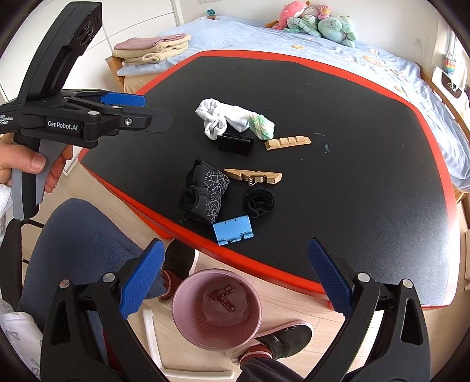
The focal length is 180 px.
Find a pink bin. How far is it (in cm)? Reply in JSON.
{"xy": [206, 336], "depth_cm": 35.1}
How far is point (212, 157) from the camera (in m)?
0.21
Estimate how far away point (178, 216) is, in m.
0.18
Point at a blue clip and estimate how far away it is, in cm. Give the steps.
Position in the image: (234, 230)
Edges: (215, 235), (250, 225)
Apparent size = √((250 − 215)² + (235 − 225)²) = 36 px
True size ≈ 3.1 cm
Distance from the camera = focal length × true size / apparent size = 180 × 3.1 / 36 = 15.5 cm
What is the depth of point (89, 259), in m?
0.17
